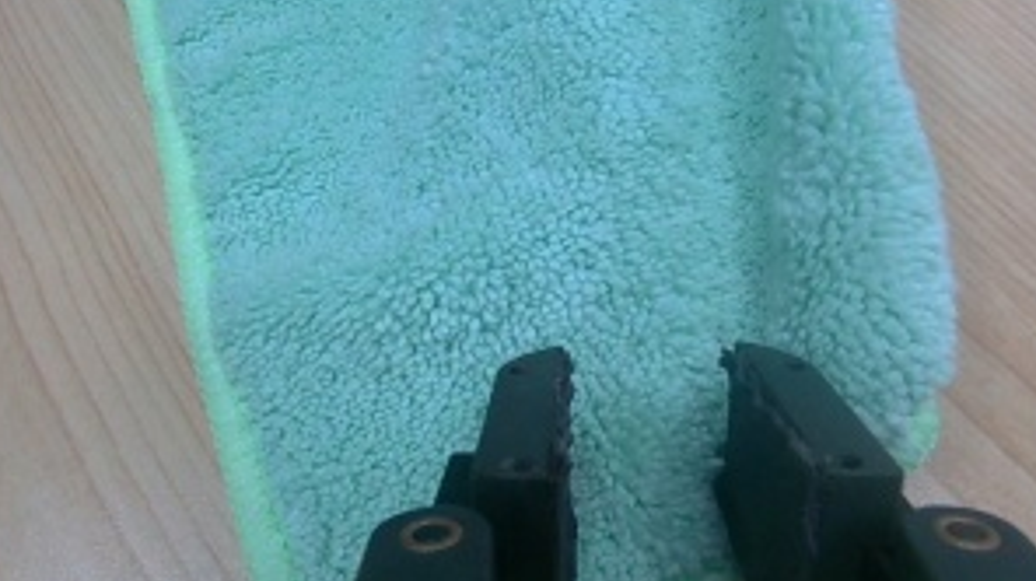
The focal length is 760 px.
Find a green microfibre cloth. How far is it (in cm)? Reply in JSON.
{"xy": [544, 211], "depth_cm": 11.5}
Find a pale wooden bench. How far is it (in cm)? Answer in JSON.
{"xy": [1, 383], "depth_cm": 12.8}
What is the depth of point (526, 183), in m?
0.119
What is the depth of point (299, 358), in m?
0.108
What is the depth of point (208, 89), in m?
0.146
